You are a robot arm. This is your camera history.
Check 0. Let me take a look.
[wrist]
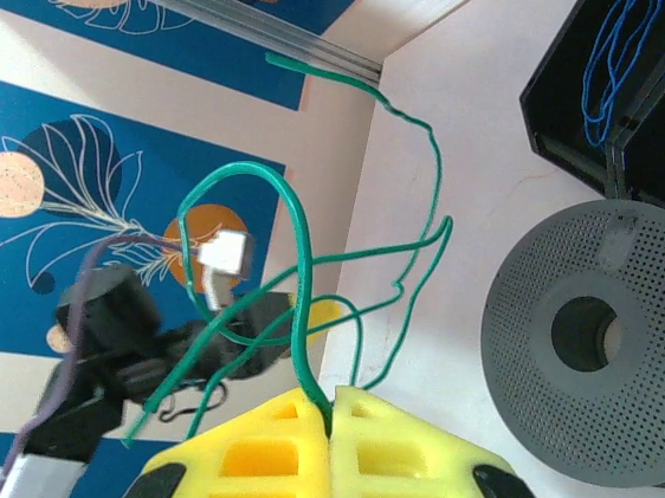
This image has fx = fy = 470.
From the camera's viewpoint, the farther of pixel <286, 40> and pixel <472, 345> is pixel <286, 40>.
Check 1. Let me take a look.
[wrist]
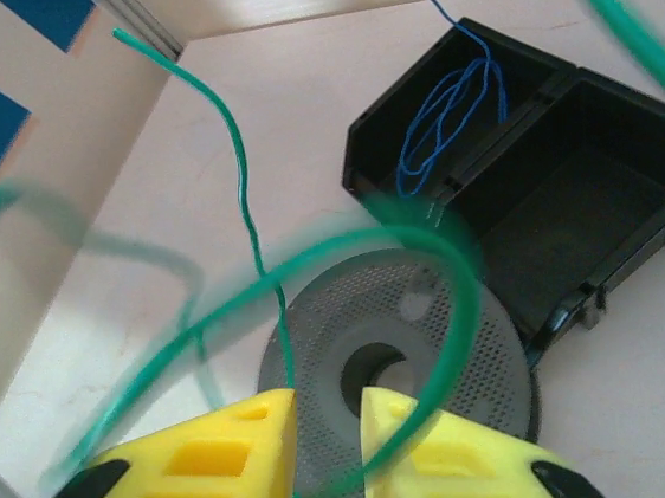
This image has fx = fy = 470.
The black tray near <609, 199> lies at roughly 14 inches from the camera.
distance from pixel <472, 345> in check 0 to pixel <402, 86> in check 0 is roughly 19 inches
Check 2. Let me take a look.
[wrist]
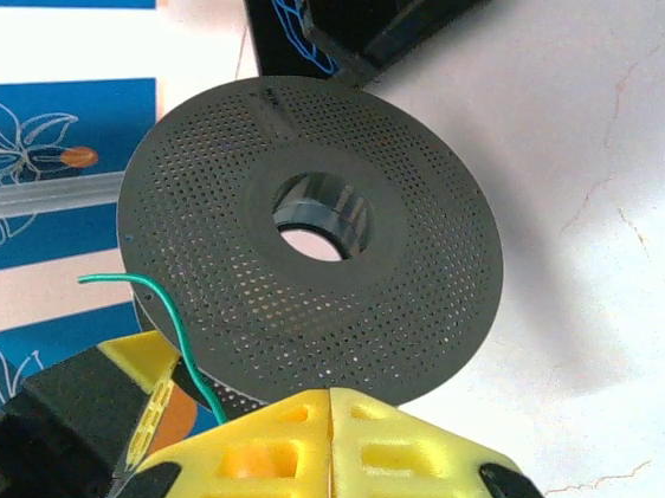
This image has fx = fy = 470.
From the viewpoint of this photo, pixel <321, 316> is 8 inches away.
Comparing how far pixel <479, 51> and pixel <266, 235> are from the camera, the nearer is pixel <266, 235>.
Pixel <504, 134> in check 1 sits 13 inches from the camera.
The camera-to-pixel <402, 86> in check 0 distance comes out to 32 inches.
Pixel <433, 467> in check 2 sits 3 inches from the camera.
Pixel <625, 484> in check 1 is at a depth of 11 inches.
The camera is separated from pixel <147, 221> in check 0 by 31 inches.
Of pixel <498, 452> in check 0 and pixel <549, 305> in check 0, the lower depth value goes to pixel <549, 305> in check 0.
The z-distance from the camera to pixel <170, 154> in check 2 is 9 inches.
